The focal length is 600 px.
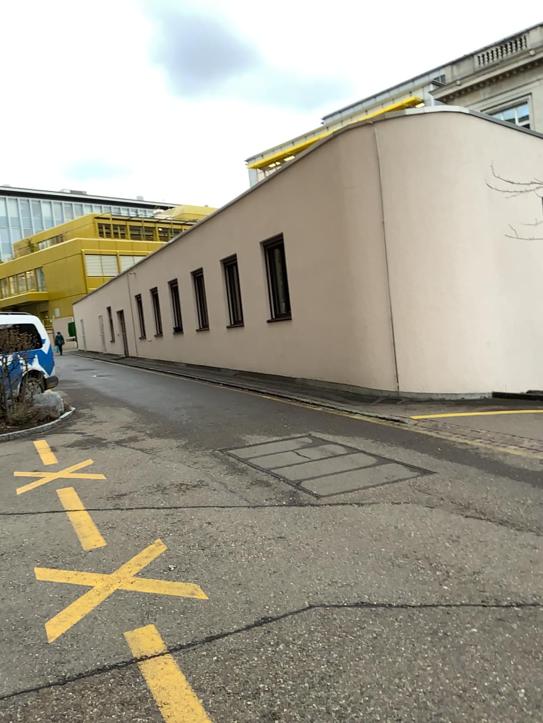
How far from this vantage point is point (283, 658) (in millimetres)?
2520

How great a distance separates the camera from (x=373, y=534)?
3.85m

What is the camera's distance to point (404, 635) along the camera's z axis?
2641 mm

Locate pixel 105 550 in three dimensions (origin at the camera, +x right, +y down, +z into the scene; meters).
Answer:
(-1.05, 1.25, 3.80)

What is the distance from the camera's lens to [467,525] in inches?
153

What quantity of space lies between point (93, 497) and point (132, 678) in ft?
8.61

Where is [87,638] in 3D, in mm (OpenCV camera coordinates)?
(-839, 1311, 2762)

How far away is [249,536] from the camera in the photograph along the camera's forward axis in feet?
12.9

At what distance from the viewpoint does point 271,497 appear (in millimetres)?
4742

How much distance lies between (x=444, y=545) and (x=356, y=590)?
778 millimetres

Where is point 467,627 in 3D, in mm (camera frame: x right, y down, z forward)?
(879, 1225, 2688)

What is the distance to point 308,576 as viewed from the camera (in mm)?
3295

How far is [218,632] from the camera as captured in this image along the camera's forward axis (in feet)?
9.02

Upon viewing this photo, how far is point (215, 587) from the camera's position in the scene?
10.6ft
